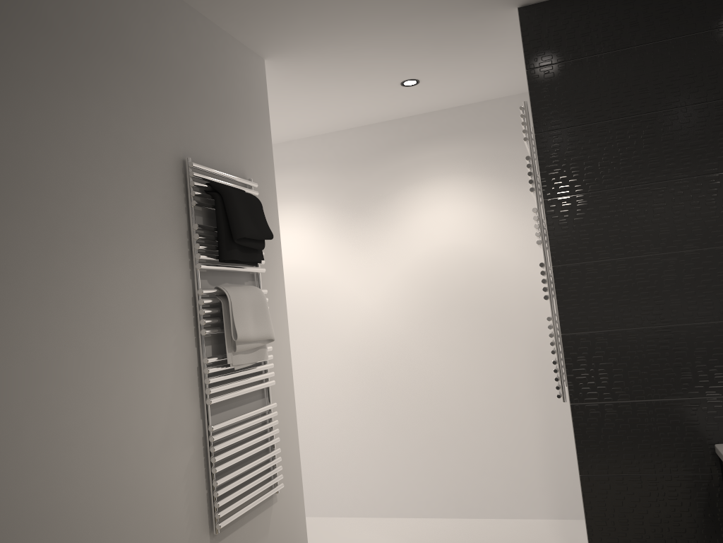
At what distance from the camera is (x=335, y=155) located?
423 cm

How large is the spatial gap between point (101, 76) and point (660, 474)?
2.43 meters

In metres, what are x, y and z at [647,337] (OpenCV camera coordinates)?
(1.12, 0.34, 2.45)

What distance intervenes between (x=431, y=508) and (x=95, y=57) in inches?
126

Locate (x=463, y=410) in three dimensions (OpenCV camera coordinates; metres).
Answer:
(0.63, 0.98, 3.84)

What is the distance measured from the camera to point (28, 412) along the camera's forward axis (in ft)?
4.88

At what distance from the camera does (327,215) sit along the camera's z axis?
422cm

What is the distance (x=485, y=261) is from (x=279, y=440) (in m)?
1.85

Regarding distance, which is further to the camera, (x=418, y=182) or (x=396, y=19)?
(x=418, y=182)

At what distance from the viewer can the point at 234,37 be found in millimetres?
2711

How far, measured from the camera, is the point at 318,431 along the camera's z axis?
164 inches

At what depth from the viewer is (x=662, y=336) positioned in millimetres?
2428

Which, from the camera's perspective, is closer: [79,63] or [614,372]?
[79,63]

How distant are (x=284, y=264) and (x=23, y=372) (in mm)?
2838

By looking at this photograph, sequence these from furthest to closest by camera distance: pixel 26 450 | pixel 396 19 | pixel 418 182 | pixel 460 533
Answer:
pixel 418 182, pixel 460 533, pixel 396 19, pixel 26 450

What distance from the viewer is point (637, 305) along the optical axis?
246 centimetres

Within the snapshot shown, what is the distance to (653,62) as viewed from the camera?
98.3 inches

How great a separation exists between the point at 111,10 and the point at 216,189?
67cm

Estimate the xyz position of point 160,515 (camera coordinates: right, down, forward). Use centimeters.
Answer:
(-60, 79, 188)

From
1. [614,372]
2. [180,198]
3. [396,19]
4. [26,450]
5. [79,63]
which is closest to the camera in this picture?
[26,450]

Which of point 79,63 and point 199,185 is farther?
point 199,185

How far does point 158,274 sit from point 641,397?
1863 millimetres

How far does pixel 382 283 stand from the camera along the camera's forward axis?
160 inches
